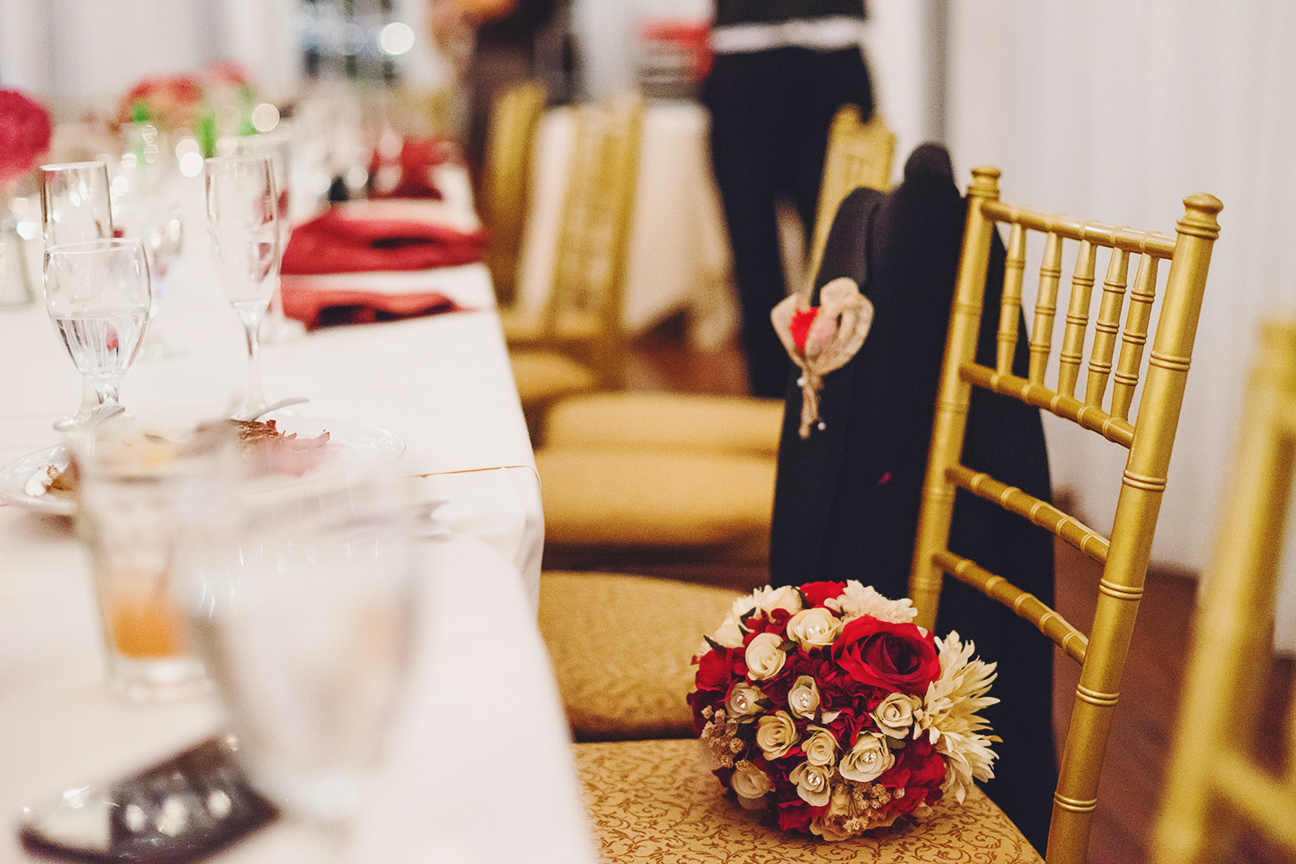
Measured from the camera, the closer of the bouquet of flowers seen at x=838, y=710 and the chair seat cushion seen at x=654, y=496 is the bouquet of flowers.
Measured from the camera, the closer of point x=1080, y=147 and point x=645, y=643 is point x=645, y=643.
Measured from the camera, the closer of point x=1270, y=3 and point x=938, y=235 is point x=938, y=235.
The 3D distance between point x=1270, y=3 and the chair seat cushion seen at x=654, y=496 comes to 1.24 meters.
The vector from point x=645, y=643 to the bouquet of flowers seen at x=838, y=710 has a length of 0.38 meters.
